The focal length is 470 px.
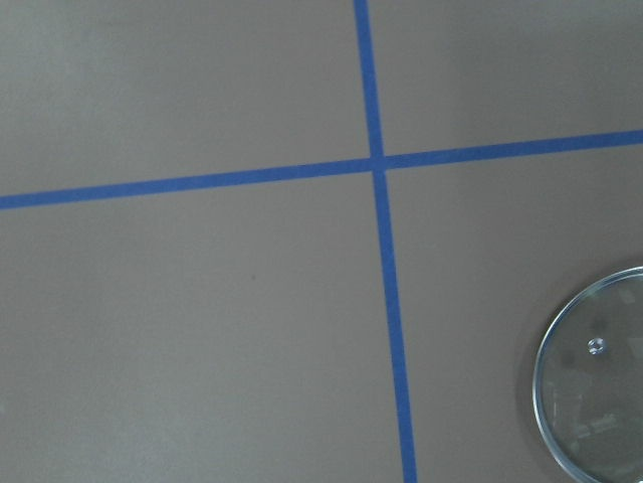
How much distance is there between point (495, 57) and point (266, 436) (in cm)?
32.5

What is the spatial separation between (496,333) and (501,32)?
8.56 inches

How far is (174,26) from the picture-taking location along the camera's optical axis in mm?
343

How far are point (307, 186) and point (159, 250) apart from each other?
0.121 metres

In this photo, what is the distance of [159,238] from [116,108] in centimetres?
10.2

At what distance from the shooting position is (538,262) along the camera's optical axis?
339 millimetres

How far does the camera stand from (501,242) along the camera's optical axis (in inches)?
13.36

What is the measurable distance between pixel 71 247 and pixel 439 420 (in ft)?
0.999

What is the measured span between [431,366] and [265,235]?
0.512ft

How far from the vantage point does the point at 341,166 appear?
0.342 meters

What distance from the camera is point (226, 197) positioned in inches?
13.63

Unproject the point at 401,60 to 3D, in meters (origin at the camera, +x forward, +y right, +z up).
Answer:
(0.337, 0.058, 0.132)

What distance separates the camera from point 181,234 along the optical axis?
34.8 centimetres

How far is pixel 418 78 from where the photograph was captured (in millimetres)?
337

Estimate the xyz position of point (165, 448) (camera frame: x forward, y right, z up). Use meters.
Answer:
(0.355, -0.119, -0.156)

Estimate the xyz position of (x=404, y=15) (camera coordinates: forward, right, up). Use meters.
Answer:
(0.336, 0.060, 0.164)

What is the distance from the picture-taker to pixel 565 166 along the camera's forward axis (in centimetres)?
33.6

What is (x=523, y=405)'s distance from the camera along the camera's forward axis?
34.4 centimetres
